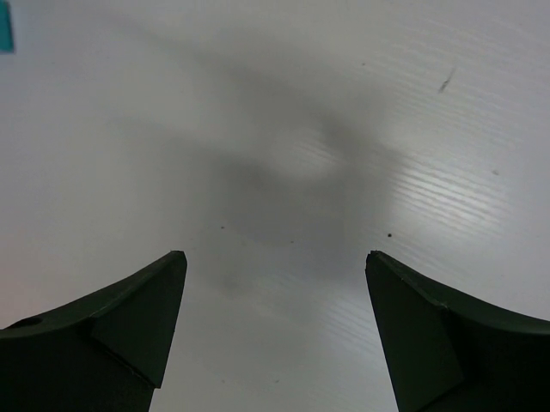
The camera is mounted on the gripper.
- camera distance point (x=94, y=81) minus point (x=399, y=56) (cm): 3.7
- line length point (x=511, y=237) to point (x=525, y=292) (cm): 3.5
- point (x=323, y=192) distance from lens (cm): 20.8
